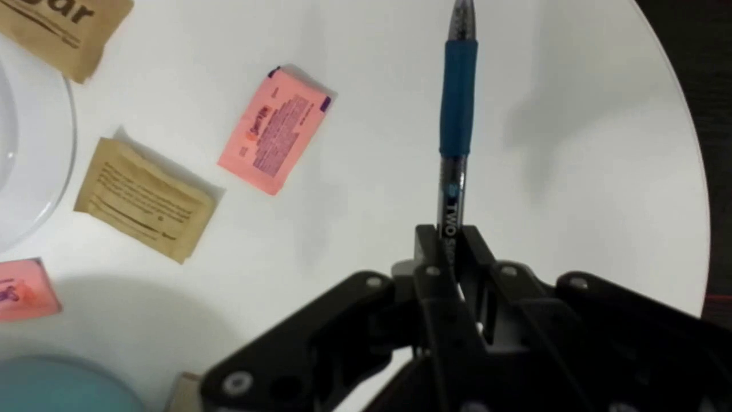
> Can you estimate how wide the pink packet at (283, 116) actually is?
A) 7.2 cm
B) 3.4 cm
B) 3.4 cm
> How long is the pink packet at (283, 116) at its longest point?
A) 5.9 cm
B) 3.8 cm
A) 5.9 cm
> Using depth, how far is the pen at (461, 46) from the pink packet at (283, 116)?
A) 7.1 cm
B) 9.9 cm
B) 9.9 cm
> How much distance separates the camera from the pen at (461, 46)?
A) 68.6 cm
B) 40.5 cm
C) 23.9 cm
D) 14.2 cm
D) 14.2 cm
